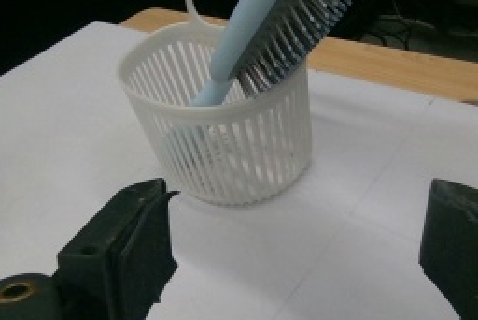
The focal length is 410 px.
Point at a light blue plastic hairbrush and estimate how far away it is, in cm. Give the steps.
Pixel: (294, 4)
Endpoints: (239, 3), (304, 59)
Size in pixels = √((304 - 239)² + (59 - 3)²) = 86 px
Actual size ≈ 4.2 cm
Distance from the camera = focal length · actual size / size in pixels = 410 · 4.2 / 86 = 20.0 cm
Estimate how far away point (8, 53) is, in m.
1.126
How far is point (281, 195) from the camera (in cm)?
30.0
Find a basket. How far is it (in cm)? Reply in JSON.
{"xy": [230, 146], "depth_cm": 25.0}
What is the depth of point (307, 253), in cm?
26.1
